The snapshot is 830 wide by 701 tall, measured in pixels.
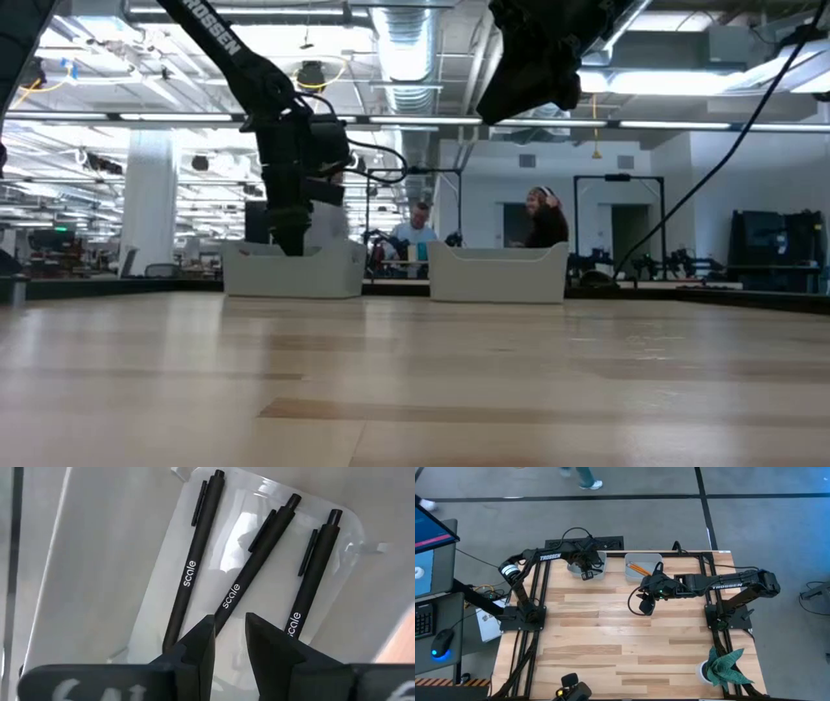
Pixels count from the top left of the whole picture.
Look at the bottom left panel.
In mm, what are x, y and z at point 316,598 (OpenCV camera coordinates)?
(72, 8, 139)

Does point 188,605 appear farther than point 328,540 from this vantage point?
Yes

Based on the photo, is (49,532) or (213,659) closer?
(213,659)

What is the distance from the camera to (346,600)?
136mm

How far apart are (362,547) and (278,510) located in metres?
0.057

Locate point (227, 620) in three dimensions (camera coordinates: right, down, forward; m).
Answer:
(0.013, 0.025, 0.156)

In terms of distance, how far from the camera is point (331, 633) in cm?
14.1

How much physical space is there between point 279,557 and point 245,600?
37 millimetres

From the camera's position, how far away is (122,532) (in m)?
0.125

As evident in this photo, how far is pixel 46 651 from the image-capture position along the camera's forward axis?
0.105m

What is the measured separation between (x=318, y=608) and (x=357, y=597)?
24 mm

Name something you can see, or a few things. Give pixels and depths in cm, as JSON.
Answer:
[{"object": "pens", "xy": [188, 578], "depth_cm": 15.1}]

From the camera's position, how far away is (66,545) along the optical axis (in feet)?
0.316

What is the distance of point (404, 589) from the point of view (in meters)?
0.127

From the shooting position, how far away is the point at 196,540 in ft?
0.479

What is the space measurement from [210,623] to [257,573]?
0.068 metres

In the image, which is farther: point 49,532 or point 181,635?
point 49,532

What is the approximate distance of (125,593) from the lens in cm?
14.8
